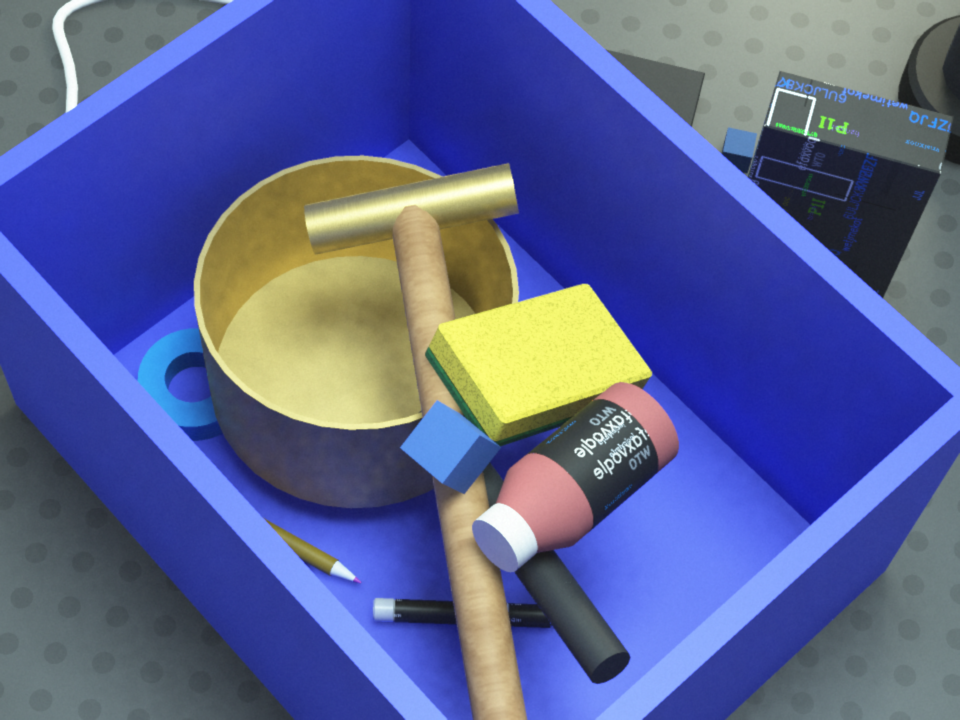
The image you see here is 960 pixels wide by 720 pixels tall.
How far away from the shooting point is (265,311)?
1116 mm

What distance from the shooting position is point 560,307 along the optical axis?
99.1cm

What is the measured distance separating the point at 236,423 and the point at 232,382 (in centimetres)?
4.8

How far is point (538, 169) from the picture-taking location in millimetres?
1082

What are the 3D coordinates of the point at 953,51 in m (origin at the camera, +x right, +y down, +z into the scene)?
(0.286, -0.187, 1.177)

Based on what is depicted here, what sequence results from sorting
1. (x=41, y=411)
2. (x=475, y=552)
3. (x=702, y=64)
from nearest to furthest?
(x=475, y=552), (x=41, y=411), (x=702, y=64)

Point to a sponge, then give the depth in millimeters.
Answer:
(533, 362), 960 millimeters

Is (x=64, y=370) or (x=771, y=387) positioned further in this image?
(x=771, y=387)

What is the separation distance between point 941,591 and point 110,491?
45.9cm

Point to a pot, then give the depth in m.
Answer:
(350, 361), 1.102 m

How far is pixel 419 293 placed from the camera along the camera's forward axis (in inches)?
38.98

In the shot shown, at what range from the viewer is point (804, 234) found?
925 mm

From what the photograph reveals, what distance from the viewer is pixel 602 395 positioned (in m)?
0.94

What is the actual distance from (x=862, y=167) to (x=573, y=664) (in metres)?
0.30

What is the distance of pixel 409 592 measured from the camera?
1.06m

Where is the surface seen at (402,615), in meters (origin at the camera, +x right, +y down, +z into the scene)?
(-0.042, 0.137, 1.047)

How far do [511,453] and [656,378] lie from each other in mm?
98

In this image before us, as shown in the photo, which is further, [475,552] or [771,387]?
[771,387]

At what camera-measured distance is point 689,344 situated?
1.07m
